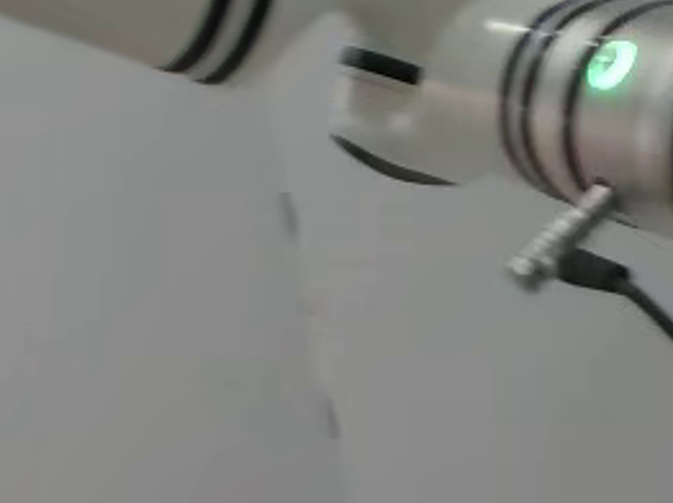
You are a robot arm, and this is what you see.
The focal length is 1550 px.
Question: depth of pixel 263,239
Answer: Maybe 5.1 feet.

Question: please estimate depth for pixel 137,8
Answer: Approximately 1.5 feet.

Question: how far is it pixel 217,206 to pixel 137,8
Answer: I get 3.6 feet.

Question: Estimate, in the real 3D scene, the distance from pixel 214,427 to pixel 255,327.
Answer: That's roughly 0.4 feet.

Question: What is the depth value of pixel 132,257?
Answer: Approximately 5.1 feet.

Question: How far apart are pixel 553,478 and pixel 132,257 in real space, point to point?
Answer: Around 1.6 feet.

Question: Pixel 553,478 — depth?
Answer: Close to 5.2 feet.

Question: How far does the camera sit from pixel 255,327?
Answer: Somewhere near 5.1 feet.

